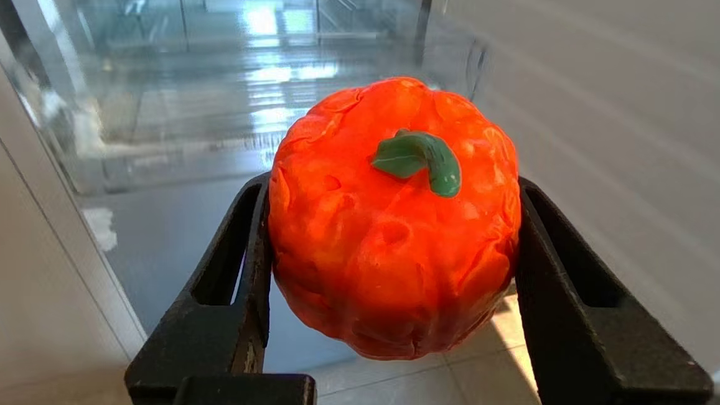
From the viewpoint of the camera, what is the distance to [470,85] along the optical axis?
515 millimetres

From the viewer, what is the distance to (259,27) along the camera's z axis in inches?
26.28

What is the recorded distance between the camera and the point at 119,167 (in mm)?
436

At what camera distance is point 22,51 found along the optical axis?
0.552 meters

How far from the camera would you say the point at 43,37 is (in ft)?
1.746

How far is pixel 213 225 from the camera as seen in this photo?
28.66 inches

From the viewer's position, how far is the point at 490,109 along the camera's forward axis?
0.491 metres

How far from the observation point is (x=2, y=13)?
524 mm

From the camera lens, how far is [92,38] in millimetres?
583
